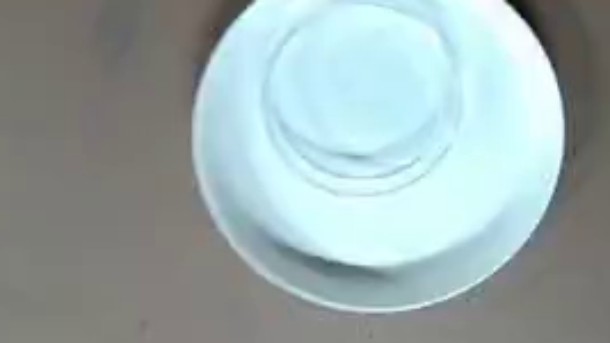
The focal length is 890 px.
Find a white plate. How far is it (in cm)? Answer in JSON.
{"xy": [378, 110], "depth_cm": 45.1}
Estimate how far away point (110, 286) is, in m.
0.470
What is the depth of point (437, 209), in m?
0.465
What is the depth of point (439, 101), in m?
0.451
